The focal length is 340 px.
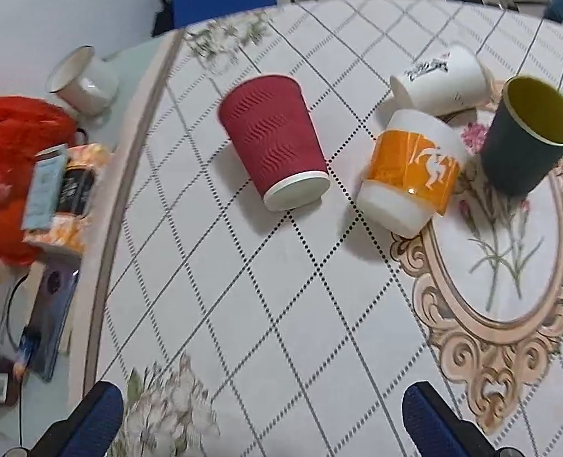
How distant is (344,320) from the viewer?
0.28m

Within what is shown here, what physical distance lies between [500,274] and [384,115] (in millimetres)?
197

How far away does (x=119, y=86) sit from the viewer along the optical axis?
49.0 centimetres

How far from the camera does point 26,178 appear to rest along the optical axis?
0.38 metres

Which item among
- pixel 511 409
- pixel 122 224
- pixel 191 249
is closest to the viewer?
pixel 511 409

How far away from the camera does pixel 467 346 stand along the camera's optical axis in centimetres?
24.8

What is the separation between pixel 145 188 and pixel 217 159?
0.319 ft

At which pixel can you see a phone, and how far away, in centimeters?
(49, 314), 36.2 centimeters

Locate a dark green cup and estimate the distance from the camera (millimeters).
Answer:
(529,134), 199 millimeters

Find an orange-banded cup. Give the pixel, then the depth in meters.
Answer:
[412, 171], 0.248 meters

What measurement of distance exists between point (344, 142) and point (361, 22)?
0.704ft

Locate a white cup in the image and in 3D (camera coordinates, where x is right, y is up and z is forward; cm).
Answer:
(436, 78), at (15.3, 15.3, 29.2)

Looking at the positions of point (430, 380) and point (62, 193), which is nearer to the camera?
point (430, 380)

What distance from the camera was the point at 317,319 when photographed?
0.947 feet

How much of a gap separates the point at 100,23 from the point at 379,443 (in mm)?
1069

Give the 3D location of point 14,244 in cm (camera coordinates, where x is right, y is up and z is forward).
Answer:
(-37.2, -0.7, 37.6)

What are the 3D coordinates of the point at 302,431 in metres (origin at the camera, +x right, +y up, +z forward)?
(0.020, -0.171, 0.256)

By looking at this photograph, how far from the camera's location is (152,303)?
33.5 centimetres

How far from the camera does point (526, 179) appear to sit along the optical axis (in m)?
0.24

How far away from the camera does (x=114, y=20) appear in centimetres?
78.2

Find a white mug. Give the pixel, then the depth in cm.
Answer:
(85,80), 41.8 cm

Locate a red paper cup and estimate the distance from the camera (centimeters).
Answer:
(274, 140), 28.7 centimeters

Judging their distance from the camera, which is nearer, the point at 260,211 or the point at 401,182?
the point at 401,182
